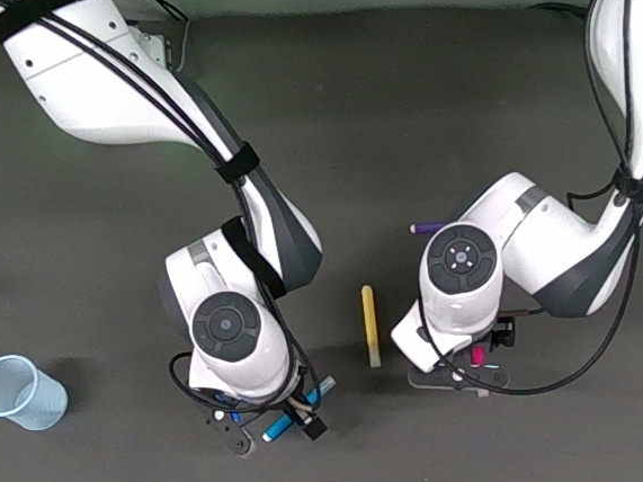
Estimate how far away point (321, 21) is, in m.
1.333
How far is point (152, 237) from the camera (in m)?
1.196
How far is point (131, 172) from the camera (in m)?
1.243
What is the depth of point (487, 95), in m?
1.259
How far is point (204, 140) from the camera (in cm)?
72.6
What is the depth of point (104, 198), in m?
1.228
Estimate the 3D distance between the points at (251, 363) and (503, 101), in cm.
74.7
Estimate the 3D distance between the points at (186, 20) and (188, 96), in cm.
75.5
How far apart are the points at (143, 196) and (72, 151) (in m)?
0.165
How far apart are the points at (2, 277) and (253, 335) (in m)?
0.686
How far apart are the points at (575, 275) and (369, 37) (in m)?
0.786
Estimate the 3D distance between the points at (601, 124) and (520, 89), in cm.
15.0
